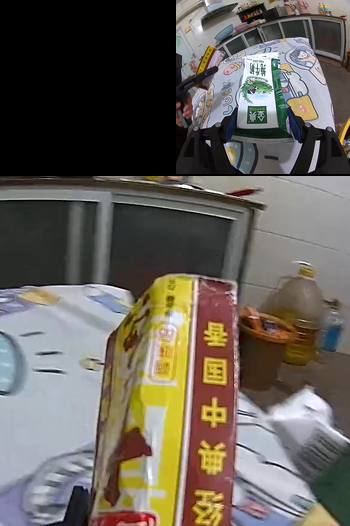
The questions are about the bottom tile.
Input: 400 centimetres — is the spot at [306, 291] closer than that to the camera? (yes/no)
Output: yes
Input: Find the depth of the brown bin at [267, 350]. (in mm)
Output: 1452
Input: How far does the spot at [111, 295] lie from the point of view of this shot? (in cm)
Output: 70.3
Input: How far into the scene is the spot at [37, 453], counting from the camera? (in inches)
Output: 12.0
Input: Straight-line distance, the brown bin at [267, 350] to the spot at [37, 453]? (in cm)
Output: 125.4
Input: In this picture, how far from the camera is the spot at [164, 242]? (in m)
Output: 1.283
